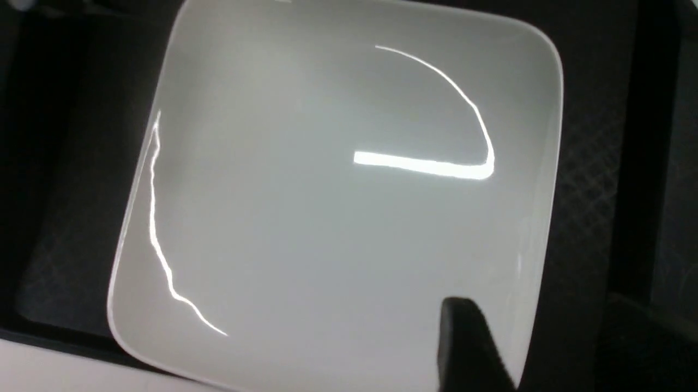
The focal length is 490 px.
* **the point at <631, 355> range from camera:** 275 mm
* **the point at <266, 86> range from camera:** 312 mm
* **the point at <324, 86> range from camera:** 310 mm
